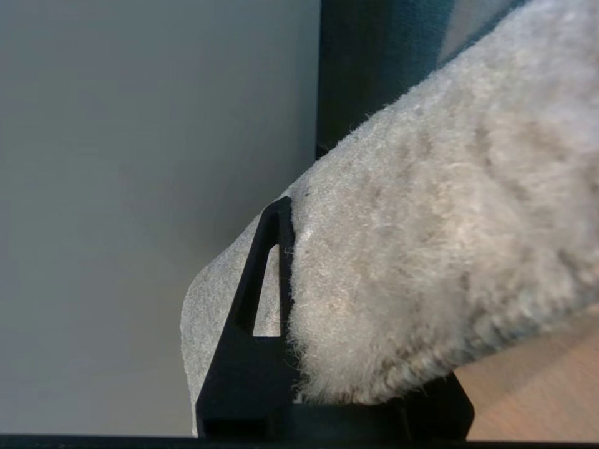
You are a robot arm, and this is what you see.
Depth estimate for the point at (138, 35), please. Use centimeters. Number only.
Answer: 17.8
how about the point at (193, 265), is it farther than 20 centimetres from the camera
Answer: Yes.
Tell me the distance from the viewpoint to the point at (100, 92). Use centimeters. Number only.
Answer: 17.9
How long would a straight line from the point at (138, 35) to the point at (286, 174) be (centimeters)? Number only.
Answer: 13.9
From this vantage point, how far off is the point at (286, 174) (centimeters)? Number only.
Answer: 29.1
depth of the point at (56, 98)
Use centimeters. Number only.
Answer: 17.0
Guess how far the point at (103, 120) is from the lens. Use centimeters. Number only.
Answer: 18.7
